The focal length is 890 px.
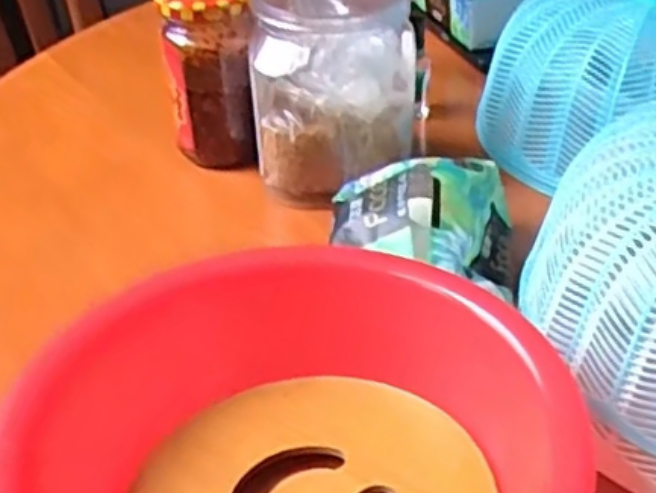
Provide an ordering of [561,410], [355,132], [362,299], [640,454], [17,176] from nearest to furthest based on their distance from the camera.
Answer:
[561,410]
[640,454]
[362,299]
[355,132]
[17,176]

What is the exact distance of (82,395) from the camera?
393 mm

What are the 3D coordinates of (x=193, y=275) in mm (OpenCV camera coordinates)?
(-64, 14, 424)

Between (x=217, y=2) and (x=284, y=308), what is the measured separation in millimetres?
250

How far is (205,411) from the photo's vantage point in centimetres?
43.3

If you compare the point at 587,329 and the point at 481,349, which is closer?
the point at 587,329

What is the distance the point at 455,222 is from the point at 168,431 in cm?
18.7

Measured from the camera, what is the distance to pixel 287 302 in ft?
1.466

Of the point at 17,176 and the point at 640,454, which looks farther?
the point at 17,176

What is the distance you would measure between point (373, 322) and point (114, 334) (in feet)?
0.432

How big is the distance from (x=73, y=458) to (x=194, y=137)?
0.318 meters

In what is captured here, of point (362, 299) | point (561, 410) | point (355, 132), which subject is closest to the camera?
point (561, 410)

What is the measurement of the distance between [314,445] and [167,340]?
0.085 metres

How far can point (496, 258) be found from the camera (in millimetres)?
517

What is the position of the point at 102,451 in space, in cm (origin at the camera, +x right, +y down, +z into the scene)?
(-10.0, 9.0, 39.4)

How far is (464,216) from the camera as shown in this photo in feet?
1.607

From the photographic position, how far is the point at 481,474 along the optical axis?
383mm

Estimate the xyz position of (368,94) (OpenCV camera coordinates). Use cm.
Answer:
(2.7, -9.7, 57.7)

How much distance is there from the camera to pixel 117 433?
0.403 meters

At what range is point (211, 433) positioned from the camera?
1.387 feet

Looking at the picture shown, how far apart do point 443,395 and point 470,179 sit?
134 mm

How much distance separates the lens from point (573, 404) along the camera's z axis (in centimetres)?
34.9

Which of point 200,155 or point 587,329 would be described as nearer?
point 587,329
